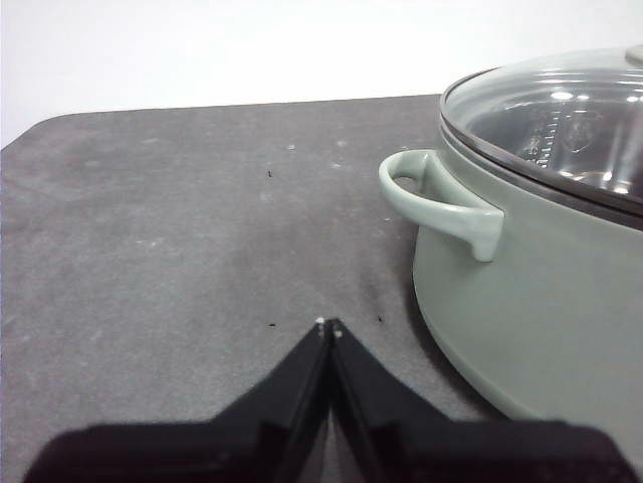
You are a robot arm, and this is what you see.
Find out if the spot at [334, 458] is farther than 3.8 in from the camera
(A) No (B) Yes
Answer:
B
How distant is the spot at [455, 130] from the spot at [334, 458]?
(A) 6.5 in (B) 13.2 in
Answer:
A
What's the 3D distance the spot at [162, 282] to the spot at [120, 183]?
(A) 7.7 in (B) 3.8 in
Answer:
A
Tell me the distance between the camera and the spot at [120, 183].
(A) 27.7 in (B) 19.0 in (C) 40.3 in
Answer:
B
